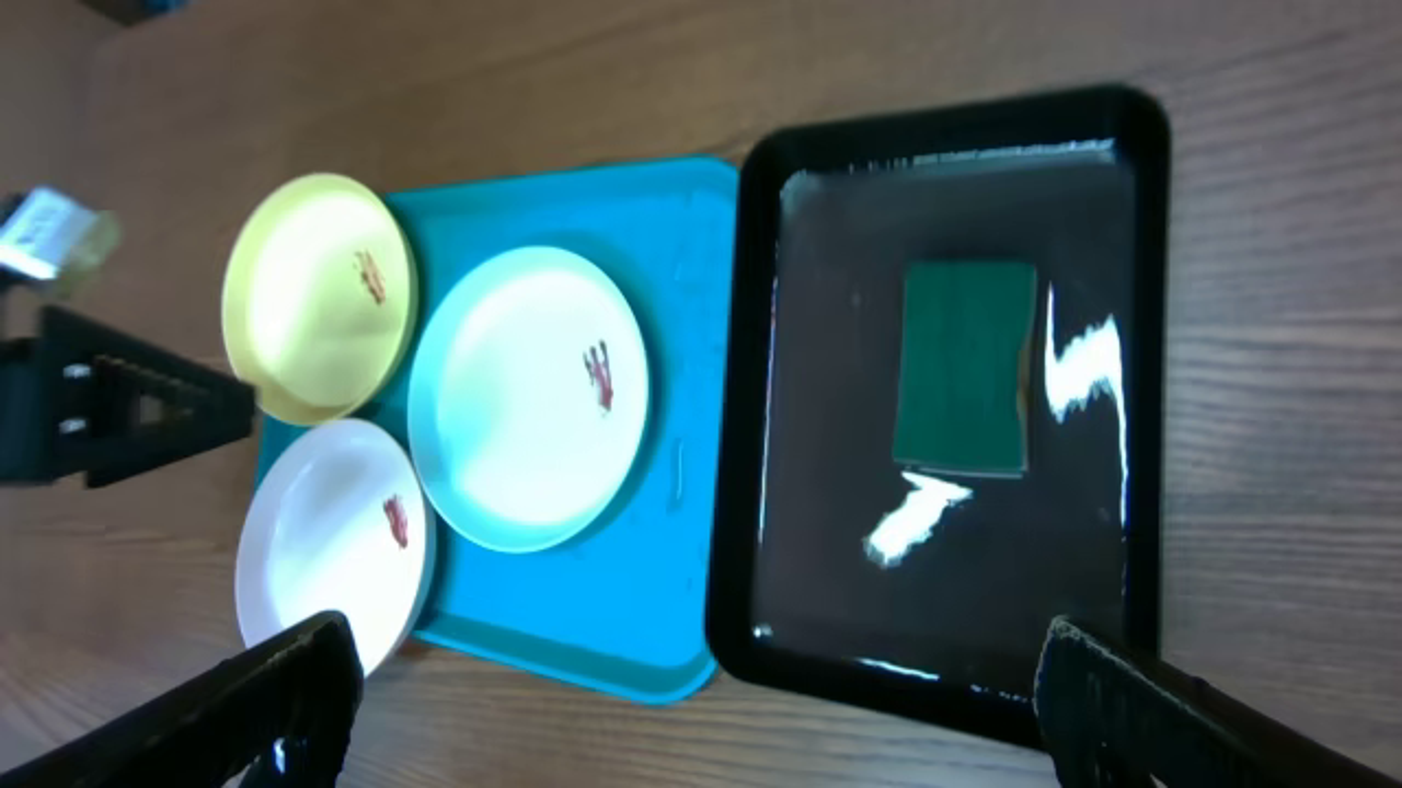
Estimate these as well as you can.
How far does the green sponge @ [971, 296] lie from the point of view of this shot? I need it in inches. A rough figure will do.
Roughly 12 inches.
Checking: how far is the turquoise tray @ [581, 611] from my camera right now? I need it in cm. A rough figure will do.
42 centimeters.
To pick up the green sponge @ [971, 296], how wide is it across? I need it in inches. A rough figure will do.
Close to 2 inches.
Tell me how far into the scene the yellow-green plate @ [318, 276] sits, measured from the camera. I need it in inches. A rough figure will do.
The yellow-green plate @ [318, 276] sits about 21 inches away.
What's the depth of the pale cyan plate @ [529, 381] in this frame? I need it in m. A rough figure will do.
The camera is 0.45 meters from the pale cyan plate @ [529, 381].
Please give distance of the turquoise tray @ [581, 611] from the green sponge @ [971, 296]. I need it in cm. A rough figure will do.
Best guess: 27 centimeters.
